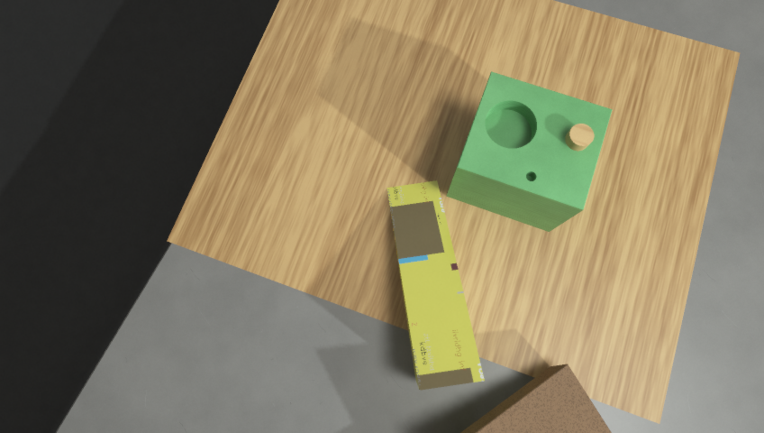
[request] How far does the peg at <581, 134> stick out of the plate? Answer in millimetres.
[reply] 9 millimetres
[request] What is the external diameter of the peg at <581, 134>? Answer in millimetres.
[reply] 16 millimetres
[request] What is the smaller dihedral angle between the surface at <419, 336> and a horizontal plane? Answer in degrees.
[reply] 20°
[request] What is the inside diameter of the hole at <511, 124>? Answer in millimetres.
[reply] 37 millimetres
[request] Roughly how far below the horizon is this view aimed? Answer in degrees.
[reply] 76°
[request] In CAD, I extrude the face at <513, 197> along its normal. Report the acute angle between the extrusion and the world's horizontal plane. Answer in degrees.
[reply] 0°
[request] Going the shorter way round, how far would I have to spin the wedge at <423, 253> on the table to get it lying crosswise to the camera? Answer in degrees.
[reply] 82°
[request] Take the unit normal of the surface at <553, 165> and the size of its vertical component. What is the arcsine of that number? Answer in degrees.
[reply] 90°
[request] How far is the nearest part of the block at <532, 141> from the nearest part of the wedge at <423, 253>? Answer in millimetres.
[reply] 5 millimetres
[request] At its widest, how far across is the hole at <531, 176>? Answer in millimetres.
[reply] 7 millimetres
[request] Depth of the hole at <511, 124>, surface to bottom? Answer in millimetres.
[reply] 14 millimetres
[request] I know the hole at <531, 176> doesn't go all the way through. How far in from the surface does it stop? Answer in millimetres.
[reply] 9 millimetres
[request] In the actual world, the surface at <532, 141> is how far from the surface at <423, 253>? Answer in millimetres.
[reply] 115 millimetres
